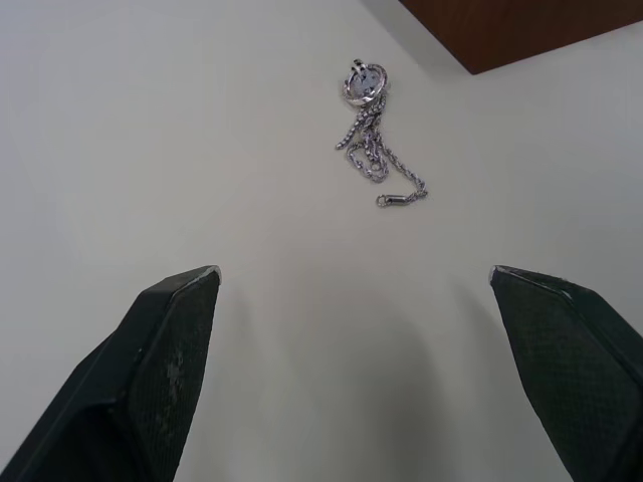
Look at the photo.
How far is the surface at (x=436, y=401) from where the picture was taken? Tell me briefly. The surface at (x=436, y=401) sits 122 millimeters from the camera.
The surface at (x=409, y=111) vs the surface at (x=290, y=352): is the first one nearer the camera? No.
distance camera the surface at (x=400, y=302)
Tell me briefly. The distance from the camera to the surface at (x=400, y=302) is 136 millimeters.
